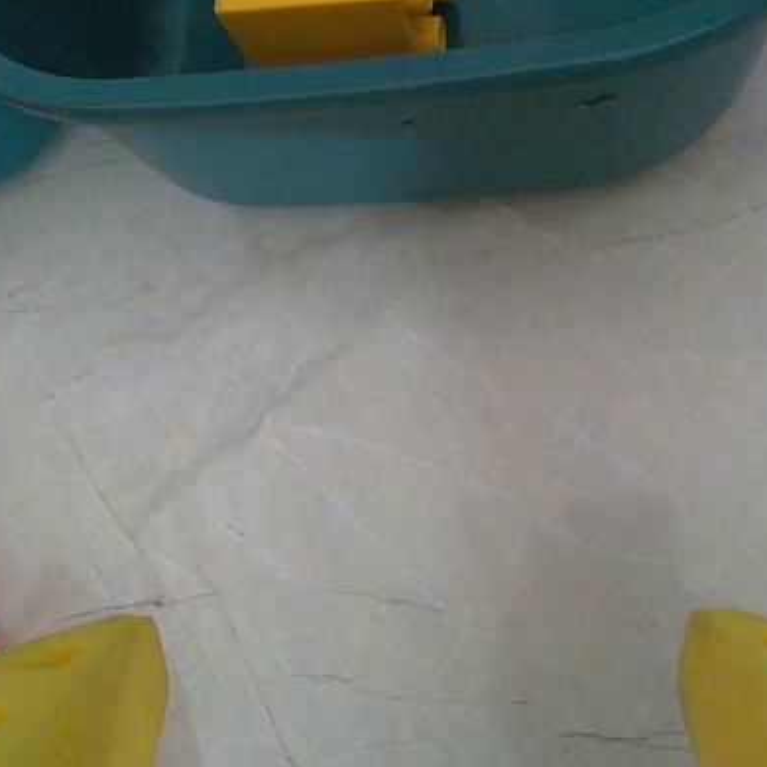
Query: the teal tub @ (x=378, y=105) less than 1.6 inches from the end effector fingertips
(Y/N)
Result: N
